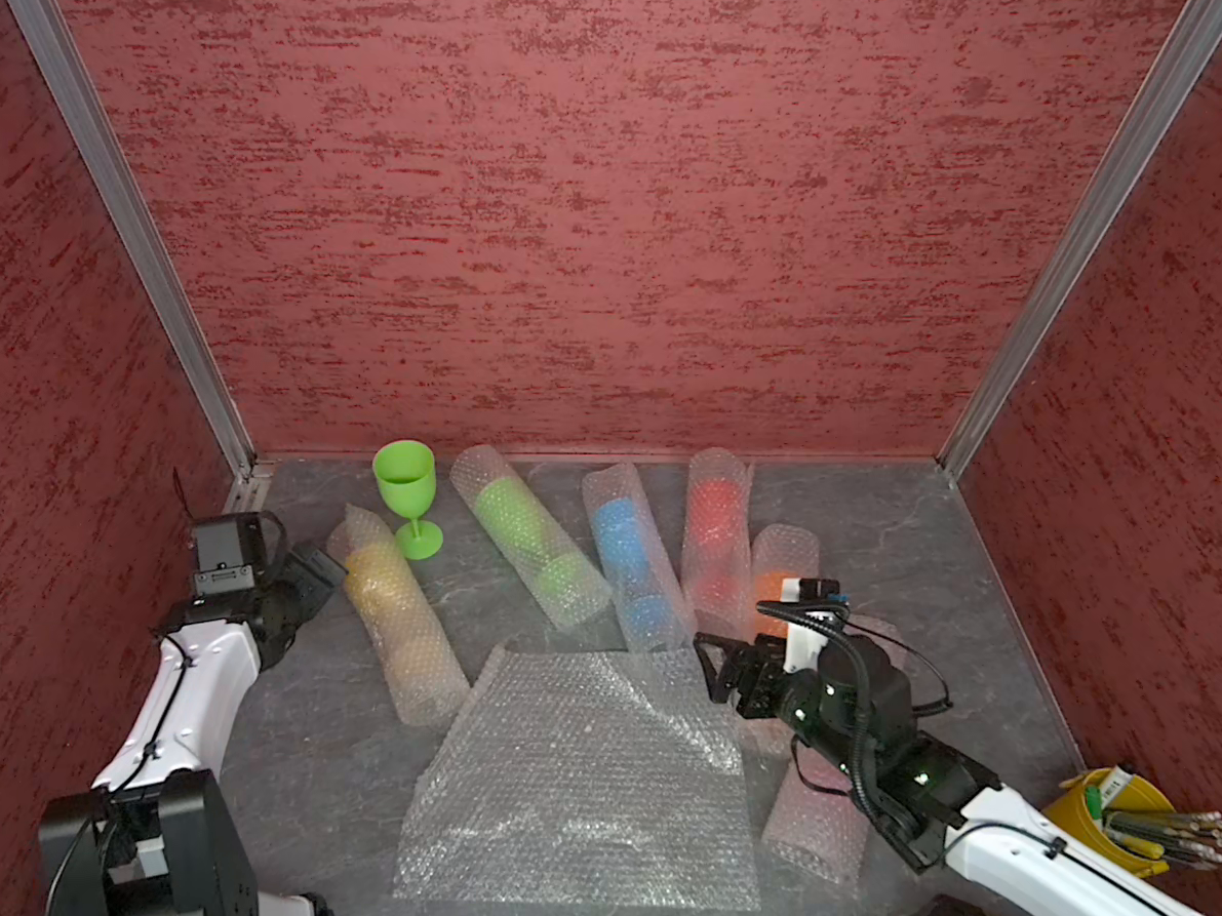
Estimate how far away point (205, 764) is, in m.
0.480
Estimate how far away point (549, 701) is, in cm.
95.3
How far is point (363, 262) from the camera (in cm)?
98.3
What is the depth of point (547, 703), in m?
0.950
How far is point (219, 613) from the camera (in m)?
0.612
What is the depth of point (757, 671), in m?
0.696
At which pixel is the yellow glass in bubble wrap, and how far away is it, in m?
(424, 666), 0.896 m
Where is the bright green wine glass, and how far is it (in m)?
(406, 470), 1.043 m
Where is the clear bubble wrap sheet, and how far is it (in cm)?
(553, 759), 90.6 cm
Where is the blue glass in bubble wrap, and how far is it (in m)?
(647, 592), 0.976 m
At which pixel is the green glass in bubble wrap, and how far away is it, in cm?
(562, 586), 98.4 cm
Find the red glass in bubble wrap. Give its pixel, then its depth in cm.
(716, 536), 103.9 cm
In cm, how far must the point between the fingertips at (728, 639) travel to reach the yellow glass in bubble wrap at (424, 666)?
36.2
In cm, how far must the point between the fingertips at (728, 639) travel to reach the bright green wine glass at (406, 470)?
50.8
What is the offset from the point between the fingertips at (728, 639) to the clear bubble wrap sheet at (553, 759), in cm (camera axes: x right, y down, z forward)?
-19.2, 16.1, 10.0
